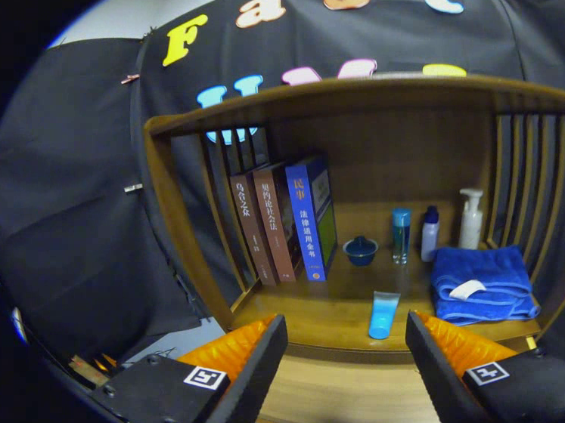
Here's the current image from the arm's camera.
camera range to the light-blue tube at (383, 315): 319 millimetres
closer one (the spot at pixel (335, 229), the folded blue towel at (483, 285)): the folded blue towel at (483, 285)
camera-to-cabinet at (340, 396) distance: 285 millimetres
sensor-to-spot at pixel (220, 75) distance: 866 millimetres
